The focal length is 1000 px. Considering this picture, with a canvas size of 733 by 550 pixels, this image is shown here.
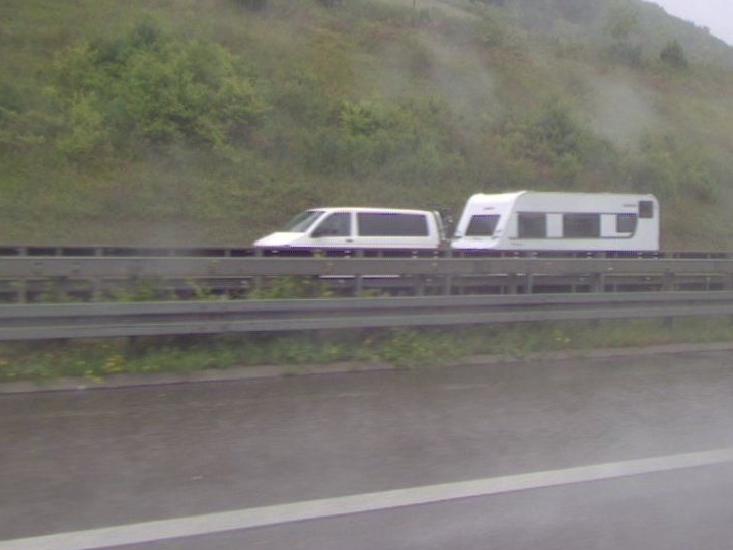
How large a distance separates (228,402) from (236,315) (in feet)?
2.90

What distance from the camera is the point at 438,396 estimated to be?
11374 mm

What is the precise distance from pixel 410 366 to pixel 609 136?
136ft

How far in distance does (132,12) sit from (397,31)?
58.1ft

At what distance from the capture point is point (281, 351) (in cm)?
1059

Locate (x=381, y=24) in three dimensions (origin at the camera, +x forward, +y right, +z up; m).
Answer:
(58.62, 0.90, 14.22)

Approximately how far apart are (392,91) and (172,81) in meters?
12.3

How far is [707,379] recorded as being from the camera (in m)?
5.12

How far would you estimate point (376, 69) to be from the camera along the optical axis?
5293cm

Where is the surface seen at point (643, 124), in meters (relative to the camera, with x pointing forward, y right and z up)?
(49.26, 13.94, 7.31)

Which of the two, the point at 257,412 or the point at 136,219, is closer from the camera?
the point at 257,412

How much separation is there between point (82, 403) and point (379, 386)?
3.15 m

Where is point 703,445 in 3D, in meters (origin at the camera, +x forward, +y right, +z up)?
(5.02, 1.71, -0.83)

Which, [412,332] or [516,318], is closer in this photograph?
[412,332]

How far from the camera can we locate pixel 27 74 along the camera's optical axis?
37.2 metres

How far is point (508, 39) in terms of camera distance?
64635 millimetres

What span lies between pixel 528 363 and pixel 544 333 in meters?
0.43

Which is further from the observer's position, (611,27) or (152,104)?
(611,27)

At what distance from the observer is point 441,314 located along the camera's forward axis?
37.6ft

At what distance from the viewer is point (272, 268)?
35.2 feet

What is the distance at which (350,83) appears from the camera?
50.0m

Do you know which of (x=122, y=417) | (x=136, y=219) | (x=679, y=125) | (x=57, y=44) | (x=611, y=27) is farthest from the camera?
(x=611, y=27)

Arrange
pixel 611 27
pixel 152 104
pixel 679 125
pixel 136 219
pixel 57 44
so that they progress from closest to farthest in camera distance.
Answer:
pixel 136 219 → pixel 152 104 → pixel 57 44 → pixel 679 125 → pixel 611 27
